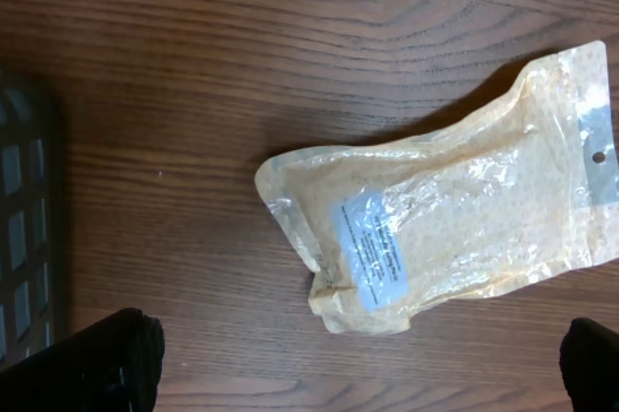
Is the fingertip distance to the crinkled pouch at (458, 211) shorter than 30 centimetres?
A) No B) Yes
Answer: B
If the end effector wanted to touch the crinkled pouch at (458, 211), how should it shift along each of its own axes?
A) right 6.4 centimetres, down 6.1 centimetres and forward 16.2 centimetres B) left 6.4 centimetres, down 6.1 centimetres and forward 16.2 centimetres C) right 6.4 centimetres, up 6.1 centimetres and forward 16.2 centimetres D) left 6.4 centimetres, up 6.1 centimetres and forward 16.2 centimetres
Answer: A
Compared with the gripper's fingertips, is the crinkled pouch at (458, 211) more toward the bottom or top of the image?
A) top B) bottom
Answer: A
